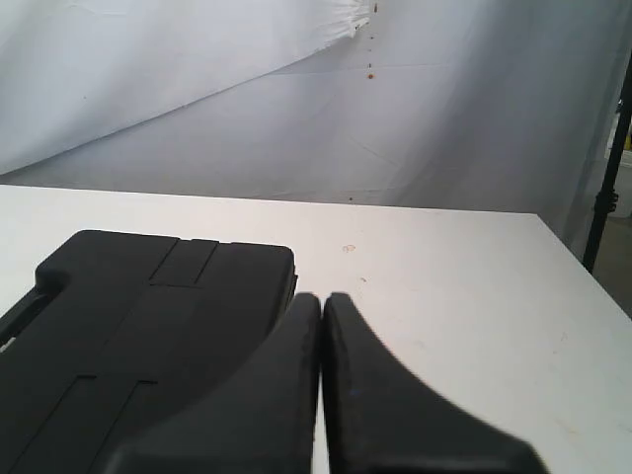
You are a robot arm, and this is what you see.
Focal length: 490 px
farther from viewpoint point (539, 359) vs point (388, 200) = Point (388, 200).
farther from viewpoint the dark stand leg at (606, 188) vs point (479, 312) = The dark stand leg at (606, 188).
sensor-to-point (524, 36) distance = 91 cm.
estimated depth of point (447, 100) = 96 cm.
